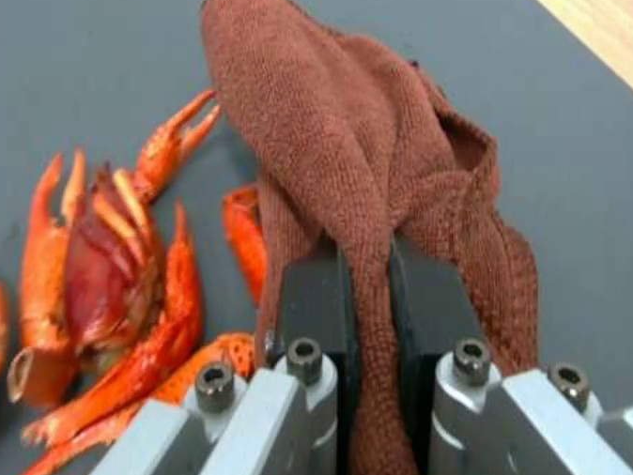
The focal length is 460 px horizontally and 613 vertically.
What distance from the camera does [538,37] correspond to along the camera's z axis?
11.79 inches

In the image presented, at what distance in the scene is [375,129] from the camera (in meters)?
0.144

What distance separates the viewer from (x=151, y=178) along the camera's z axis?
0.584 ft

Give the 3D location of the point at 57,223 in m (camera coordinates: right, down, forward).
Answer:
(-0.091, -0.003, 0.162)

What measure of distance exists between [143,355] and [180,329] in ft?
0.042

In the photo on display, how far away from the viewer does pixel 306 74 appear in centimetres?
13.9

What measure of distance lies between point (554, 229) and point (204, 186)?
15.3 cm

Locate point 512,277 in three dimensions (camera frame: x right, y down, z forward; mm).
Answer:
(63, 10, 147)

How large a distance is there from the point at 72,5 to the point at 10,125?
7.4cm

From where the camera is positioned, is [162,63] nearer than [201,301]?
No

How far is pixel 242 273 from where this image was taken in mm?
169

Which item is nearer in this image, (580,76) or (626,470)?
(626,470)

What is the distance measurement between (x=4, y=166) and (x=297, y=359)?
15.2 centimetres

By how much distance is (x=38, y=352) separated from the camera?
13.0cm

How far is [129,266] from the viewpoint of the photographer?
0.148 m

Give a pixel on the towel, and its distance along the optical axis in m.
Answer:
(361,140), 0.140 m

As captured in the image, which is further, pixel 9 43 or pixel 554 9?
pixel 554 9

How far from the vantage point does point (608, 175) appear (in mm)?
228
